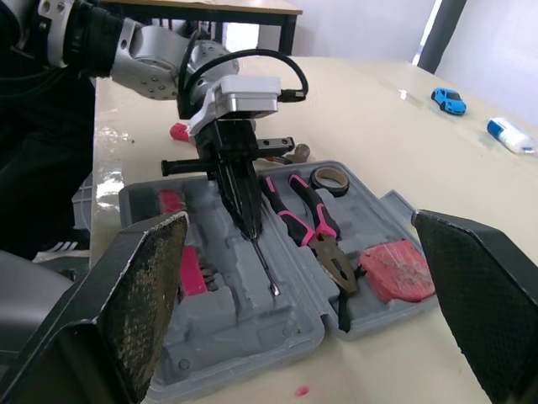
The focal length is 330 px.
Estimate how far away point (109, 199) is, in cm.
31.8
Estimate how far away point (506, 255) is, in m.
0.067
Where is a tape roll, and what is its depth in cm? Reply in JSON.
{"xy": [327, 179], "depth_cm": 35.3}
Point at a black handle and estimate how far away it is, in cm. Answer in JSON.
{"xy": [181, 164], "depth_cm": 28.9}
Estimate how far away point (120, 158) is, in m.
0.375
